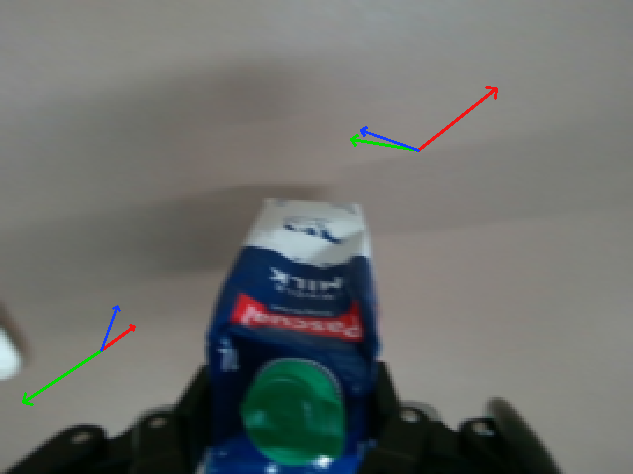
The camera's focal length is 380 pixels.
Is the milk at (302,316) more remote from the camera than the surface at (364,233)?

No.

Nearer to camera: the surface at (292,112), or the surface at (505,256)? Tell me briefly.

The nearer one is the surface at (292,112).

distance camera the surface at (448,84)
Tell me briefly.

Close to 346 mm.

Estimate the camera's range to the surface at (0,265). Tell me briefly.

412 mm, roughly.

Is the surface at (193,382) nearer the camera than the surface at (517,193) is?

Yes.

